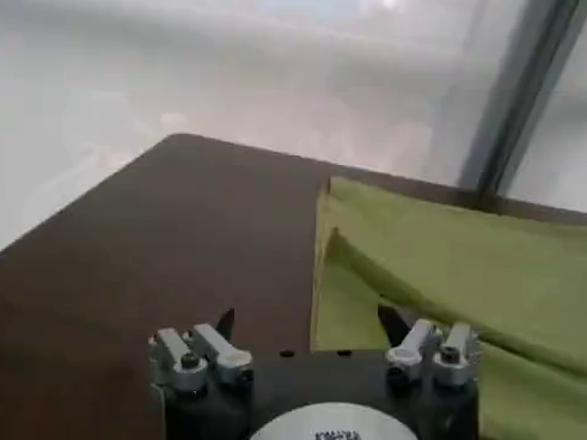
Of the spot at 121,421 and the spot at 79,52, which sits deeper in the scene?

the spot at 79,52

I'm trying to figure out if the spot at 102,18 or the spot at 353,316 is closer to the camera. Which?

the spot at 353,316

Give me the range from the camera to the spot at 582,146.

70.1 cm

The spot at 233,38 is how far from the camera?

67.0 cm

What depth does the camera see the spot at 322,80 at?

68.8 cm

Roughly how far is the spot at 322,80 from the spot at 79,52 in the actual scene?

44.4 cm

